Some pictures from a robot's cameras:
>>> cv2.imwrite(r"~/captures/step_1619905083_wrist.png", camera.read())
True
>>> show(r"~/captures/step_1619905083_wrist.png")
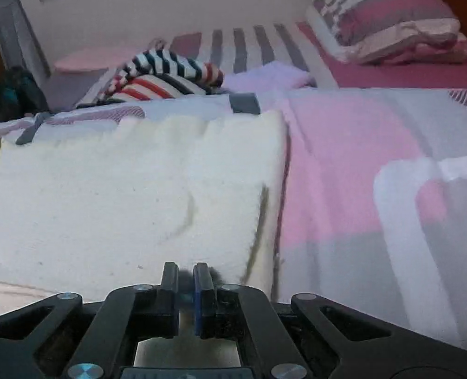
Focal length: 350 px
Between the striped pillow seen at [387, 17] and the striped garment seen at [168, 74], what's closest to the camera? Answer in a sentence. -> The striped garment is nearer.
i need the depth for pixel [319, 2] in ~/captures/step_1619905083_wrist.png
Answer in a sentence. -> That's 132.9 cm.
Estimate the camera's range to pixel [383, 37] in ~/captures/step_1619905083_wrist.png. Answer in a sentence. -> It's about 100.7 cm away.
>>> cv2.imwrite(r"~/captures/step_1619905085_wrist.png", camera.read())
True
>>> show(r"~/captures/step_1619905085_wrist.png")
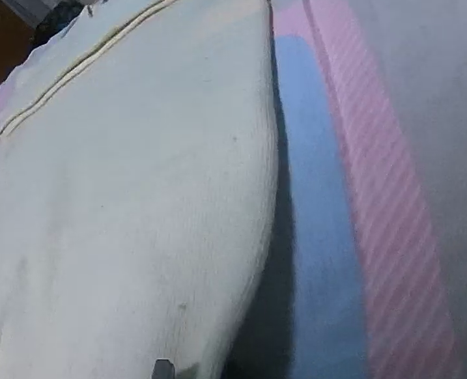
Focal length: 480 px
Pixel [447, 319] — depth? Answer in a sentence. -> The depth is 12.3 cm.
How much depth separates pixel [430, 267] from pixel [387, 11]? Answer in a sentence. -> Pixel [387, 11] is farther by 7.9 cm.
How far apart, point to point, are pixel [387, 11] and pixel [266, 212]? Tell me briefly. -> Roughly 11.7 cm.
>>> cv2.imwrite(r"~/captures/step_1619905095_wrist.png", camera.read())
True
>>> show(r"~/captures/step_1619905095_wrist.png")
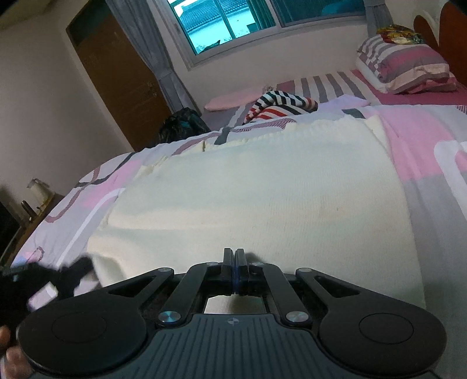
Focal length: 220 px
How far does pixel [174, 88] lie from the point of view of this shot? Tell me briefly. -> Depth: 171.1 cm.
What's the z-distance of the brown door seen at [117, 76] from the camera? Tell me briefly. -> Estimated at 182.3 cm.
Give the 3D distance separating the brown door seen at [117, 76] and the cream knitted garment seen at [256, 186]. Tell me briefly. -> Just about 245.9 cm.
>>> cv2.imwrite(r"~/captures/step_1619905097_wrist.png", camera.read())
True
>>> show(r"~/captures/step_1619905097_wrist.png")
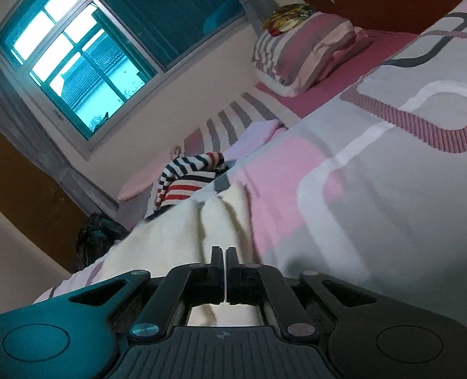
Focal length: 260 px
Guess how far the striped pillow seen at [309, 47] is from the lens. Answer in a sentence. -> The striped pillow seen at [309, 47] sits about 105.2 cm away.
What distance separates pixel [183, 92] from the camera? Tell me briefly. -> About 175.4 cm from the camera.
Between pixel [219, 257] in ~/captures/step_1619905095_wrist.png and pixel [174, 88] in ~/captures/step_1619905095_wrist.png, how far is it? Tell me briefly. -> Close to 193.8 cm.
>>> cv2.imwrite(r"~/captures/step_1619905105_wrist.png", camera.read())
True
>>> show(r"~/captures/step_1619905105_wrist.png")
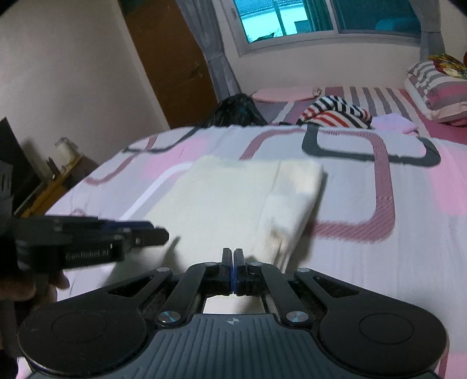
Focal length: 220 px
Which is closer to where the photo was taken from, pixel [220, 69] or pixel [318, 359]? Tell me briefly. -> Should be pixel [318, 359].
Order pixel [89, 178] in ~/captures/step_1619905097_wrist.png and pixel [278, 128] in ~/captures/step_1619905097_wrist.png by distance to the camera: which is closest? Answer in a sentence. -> That would be pixel [278, 128] in ~/captures/step_1619905097_wrist.png.
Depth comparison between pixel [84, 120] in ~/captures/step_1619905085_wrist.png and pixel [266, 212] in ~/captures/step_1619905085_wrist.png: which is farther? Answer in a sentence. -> Pixel [84, 120] in ~/captures/step_1619905085_wrist.png is deeper.
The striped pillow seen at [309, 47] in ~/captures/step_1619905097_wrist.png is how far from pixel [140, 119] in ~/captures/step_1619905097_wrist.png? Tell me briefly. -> Roughly 128.4 cm in a straight line.
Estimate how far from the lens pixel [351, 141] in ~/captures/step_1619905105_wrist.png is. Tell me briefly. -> Estimated at 30.3 cm.
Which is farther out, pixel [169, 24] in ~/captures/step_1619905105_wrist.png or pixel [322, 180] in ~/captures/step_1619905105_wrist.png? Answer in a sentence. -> Pixel [169, 24] in ~/captures/step_1619905105_wrist.png is the farther one.
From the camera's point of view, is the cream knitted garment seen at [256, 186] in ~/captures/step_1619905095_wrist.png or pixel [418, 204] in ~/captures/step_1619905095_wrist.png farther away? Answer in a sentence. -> The more distant is the cream knitted garment seen at [256, 186] in ~/captures/step_1619905095_wrist.png.
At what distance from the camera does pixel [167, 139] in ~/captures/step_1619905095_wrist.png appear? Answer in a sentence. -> The camera is 87.9 cm from pixel [167, 139] in ~/captures/step_1619905095_wrist.png.
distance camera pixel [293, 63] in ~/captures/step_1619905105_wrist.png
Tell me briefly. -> Looks like 150.4 cm.
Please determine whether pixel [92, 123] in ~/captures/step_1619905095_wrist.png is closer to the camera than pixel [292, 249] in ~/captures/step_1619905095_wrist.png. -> No
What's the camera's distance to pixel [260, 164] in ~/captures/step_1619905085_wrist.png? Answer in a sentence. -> It's roughly 20.5 cm from the lens.
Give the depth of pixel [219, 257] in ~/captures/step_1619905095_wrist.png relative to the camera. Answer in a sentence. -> It's roughly 18.4 cm from the lens.
